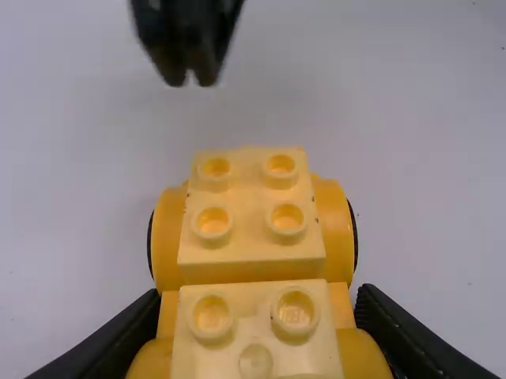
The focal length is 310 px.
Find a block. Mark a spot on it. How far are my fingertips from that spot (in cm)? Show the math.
Where the fingertips would meet: pixel (261, 304), depth ≈ 9.5 cm
Block: pixel (264, 329), depth ≈ 6.3 cm
Ahead = object depth - fingertip depth = 6.3 - 9.5 = -3.2 cm
Right of the fingertips ≈ 0.0 cm
Down from the fingertips ≈ -0.6 cm
Total distance = sqrt(ahead^2 + right^2 + down^2) = sqrt((-3.2)^2 + 0.0^2 + (-0.6)^2) = 3.3 cm
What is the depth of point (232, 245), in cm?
7.2
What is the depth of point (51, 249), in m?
0.12
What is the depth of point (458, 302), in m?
0.10
